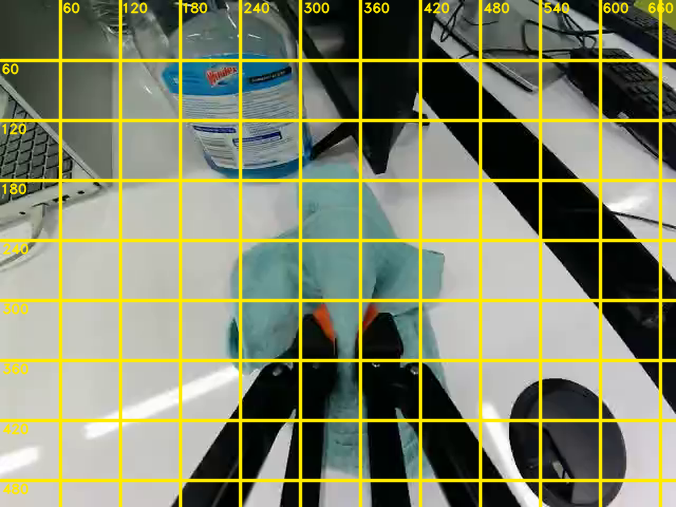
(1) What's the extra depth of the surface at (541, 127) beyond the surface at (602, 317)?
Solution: 3.4 in.
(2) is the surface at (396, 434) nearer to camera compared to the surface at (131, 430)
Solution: Yes
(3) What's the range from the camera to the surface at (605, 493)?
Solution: About 6.5 in from the camera.
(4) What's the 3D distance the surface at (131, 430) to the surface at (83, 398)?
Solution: Looks like 1.9 in.
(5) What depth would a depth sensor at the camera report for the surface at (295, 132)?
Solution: 9.3 in, roughly.
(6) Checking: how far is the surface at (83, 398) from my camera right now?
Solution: It's about 7.4 in away.
